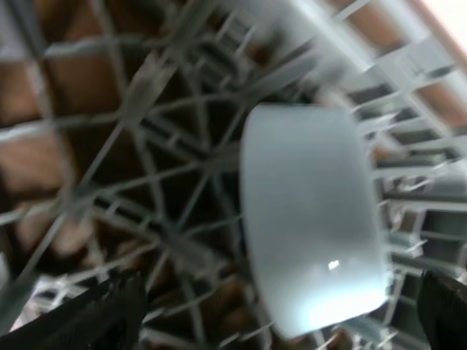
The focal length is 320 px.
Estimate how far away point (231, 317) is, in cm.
21.1
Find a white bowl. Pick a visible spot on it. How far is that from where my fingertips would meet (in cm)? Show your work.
Where the fingertips would meet: pixel (277, 287), depth ≈ 9.5 cm
White bowl: pixel (315, 234), depth ≈ 12.3 cm
Forward = object depth - fingertip depth = 12.3 - 9.5 = 2.8 cm
Right of the fingertips ≈ 1.5 cm
Down from the fingertips ≈ -1.1 cm
Distance = sqrt(forward^2 + right^2 + down^2) = sqrt(2.8^2 + 1.5^2 + (-1.1)^2) = 3.4 cm
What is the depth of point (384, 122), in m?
0.260
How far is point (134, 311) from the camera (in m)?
0.089
